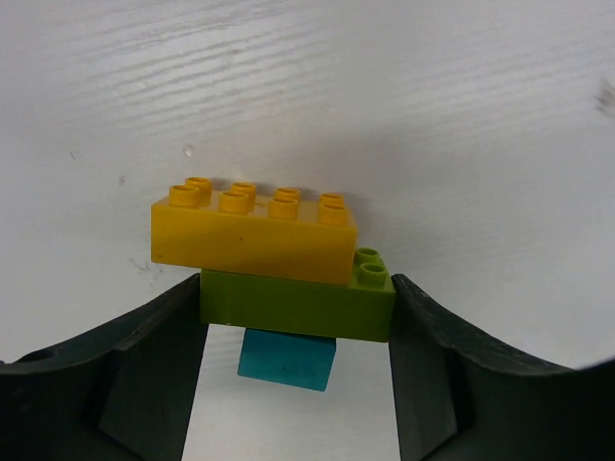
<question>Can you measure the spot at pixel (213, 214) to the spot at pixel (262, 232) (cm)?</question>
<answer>1.6</answer>
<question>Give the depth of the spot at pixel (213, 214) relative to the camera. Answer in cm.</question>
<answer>12.0</answer>
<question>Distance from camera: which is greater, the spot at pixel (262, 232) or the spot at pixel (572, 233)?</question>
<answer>spot at pixel (572, 233)</answer>
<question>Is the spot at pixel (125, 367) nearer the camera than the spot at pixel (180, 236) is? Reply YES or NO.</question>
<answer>YES.</answer>
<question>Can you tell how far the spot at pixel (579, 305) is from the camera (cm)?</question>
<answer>17.6</answer>
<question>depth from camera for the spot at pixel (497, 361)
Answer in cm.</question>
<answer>6.9</answer>
